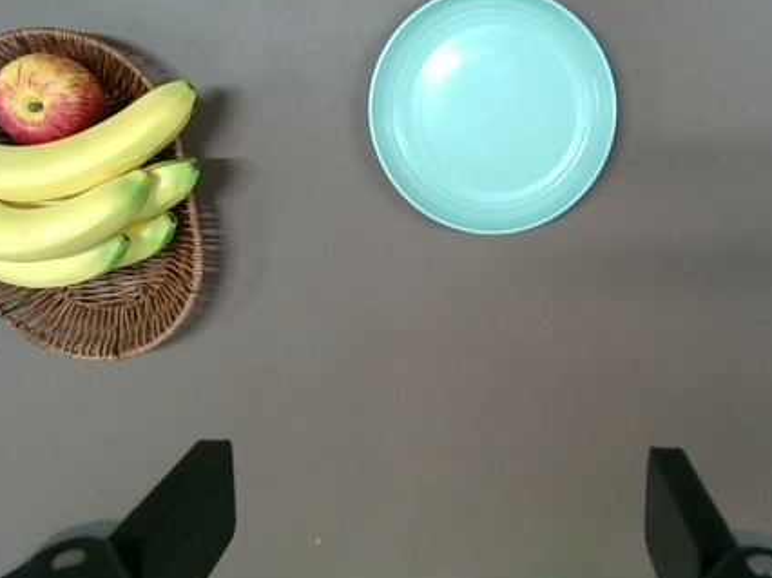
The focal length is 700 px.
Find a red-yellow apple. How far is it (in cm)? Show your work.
Pixel: (46, 96)
Edge pixels: (29, 55), (63, 139)
Size in pixels = √((63 - 29)² + (139 - 55)²) = 91 px
True size ≈ 6.6 cm
Distance from the camera = focal length × true size / size in pixels = 700 × 6.6 / 91 = 50.8 cm
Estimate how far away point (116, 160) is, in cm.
52.1
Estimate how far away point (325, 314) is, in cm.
62.7
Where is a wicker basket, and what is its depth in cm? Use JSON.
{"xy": [102, 321], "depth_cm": 61.8}
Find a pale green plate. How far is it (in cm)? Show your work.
Pixel: (492, 107)
Edge pixels: (404, 21), (581, 198)
Size in pixels = √((581 - 404)² + (198 - 21)²) = 250 px
True size ≈ 20.0 cm
Distance from the camera = focal length × true size / size in pixels = 700 × 20.0 / 250 = 56.0 cm
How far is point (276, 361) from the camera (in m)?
0.638
